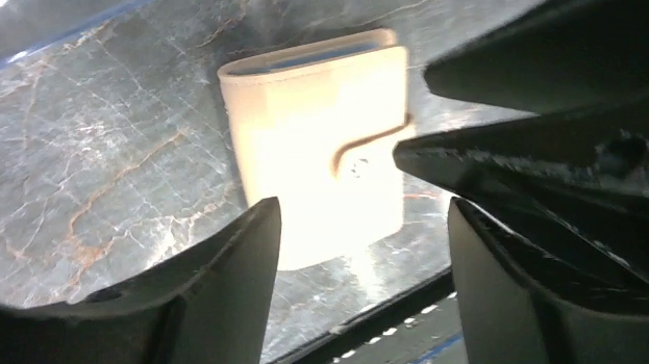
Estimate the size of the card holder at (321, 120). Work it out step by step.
Physical size ≈ 8.0 cm
Edge pixels: (239, 170), (412, 132)
Size in the image = √((412 − 239)² + (170 − 132)²) = 177 px
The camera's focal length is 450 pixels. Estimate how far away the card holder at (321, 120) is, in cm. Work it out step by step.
Distance from the camera = focal length × physical size / size in the image = 450 × 8.0 / 177 = 20.3 cm
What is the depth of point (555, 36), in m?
0.118
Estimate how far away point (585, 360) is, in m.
0.053
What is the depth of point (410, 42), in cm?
20.8
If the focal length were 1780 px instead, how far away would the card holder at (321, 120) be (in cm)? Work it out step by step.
Distance from the camera = focal length × physical size / size in the image = 1780 × 8.0 / 177 = 80.5 cm
